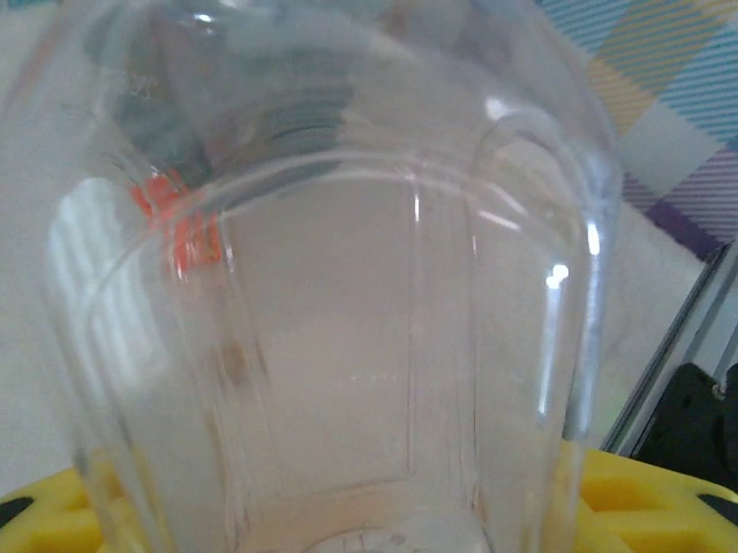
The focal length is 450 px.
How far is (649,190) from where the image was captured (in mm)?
567

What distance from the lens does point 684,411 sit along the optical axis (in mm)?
385

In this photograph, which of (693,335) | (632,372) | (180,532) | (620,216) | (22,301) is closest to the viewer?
(180,532)

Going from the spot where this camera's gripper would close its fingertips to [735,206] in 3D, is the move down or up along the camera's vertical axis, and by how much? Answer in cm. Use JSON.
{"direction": "up", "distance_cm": 11.7}

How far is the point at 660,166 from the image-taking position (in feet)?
1.78

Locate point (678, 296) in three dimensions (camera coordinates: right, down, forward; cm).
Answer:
(33.0, 1.9, 46.7)

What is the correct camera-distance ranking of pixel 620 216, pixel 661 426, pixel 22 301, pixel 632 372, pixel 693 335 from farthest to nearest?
pixel 620 216 > pixel 693 335 > pixel 632 372 > pixel 661 426 > pixel 22 301

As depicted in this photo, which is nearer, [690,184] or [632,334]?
[632,334]

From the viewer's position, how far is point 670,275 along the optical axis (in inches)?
18.86

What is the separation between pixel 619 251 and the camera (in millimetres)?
480

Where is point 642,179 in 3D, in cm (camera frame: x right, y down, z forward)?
(35.4, -12.5, 56.7)

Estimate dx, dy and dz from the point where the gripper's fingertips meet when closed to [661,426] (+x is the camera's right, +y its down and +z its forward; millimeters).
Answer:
(248, 89, 280)

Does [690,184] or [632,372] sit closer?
[632,372]

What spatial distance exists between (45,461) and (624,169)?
25.99 inches

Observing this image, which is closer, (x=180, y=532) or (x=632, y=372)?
(x=180, y=532)

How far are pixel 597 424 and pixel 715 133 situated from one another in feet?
1.17

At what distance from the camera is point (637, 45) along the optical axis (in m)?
0.49

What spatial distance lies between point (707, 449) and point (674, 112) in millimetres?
374

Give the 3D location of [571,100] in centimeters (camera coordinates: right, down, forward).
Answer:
(25.9, -22.0, 55.6)

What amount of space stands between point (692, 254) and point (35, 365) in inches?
25.00

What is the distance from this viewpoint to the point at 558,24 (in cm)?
53.6

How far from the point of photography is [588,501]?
6.9cm

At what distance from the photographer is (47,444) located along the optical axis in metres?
0.28

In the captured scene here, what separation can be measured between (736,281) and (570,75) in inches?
11.91

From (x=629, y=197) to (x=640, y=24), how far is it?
205mm

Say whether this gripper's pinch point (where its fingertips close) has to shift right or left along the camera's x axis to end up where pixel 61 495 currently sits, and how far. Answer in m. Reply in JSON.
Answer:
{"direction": "left", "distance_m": 0.043}

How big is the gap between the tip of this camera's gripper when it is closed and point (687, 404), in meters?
0.42
